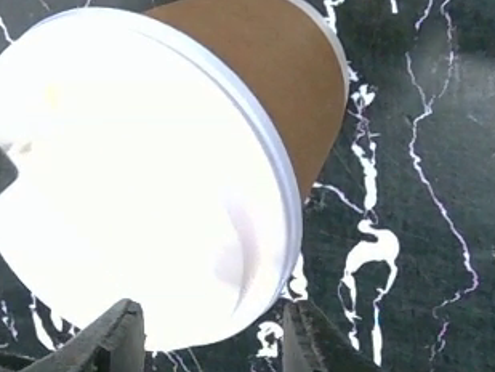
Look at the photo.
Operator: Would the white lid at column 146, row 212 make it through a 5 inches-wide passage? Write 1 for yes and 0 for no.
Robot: 1
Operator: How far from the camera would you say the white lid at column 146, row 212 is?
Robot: I'd say 15.9 centimeters.
